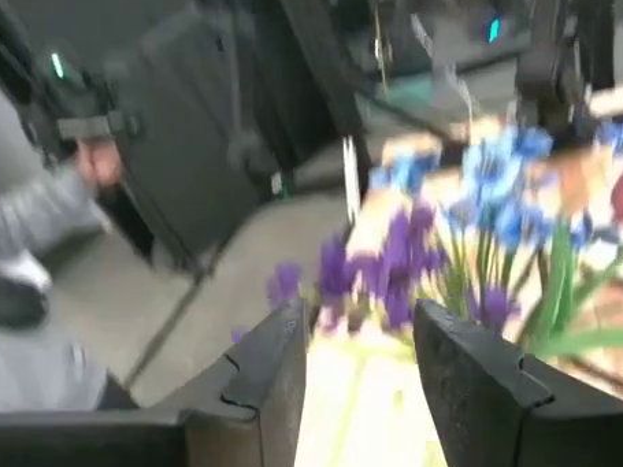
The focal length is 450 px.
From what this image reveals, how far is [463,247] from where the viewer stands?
11.23 inches

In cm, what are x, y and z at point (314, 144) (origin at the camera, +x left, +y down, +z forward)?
(-2.4, -64.8, 323.4)

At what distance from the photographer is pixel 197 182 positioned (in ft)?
8.63

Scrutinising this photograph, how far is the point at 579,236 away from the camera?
0.26 m

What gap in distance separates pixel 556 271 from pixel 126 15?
8.159ft

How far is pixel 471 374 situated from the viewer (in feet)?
0.24

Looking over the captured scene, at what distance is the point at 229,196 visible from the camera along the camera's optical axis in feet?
9.13

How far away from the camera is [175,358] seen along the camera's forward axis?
230.2 centimetres

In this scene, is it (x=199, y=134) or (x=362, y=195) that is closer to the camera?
(x=362, y=195)

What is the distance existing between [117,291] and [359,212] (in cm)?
278.1

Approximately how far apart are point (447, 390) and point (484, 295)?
20.4 cm

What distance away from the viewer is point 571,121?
0.74m

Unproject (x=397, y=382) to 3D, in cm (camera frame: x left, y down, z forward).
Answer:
(-10.3, 17.8, 52.3)

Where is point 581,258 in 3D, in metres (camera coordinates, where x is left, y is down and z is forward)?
(-0.162, 0.015, 0.259)

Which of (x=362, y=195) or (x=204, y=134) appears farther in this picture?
(x=204, y=134)

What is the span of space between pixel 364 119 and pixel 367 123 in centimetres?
1.2

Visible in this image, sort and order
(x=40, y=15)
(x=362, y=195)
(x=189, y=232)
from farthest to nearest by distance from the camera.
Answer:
(x=189, y=232) > (x=40, y=15) > (x=362, y=195)

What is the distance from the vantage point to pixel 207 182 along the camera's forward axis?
2668mm

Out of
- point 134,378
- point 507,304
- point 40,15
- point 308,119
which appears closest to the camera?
point 507,304

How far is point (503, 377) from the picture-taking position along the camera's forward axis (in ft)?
0.21

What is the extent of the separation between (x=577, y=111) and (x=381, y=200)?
0.37m

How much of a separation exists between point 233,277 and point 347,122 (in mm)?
1989
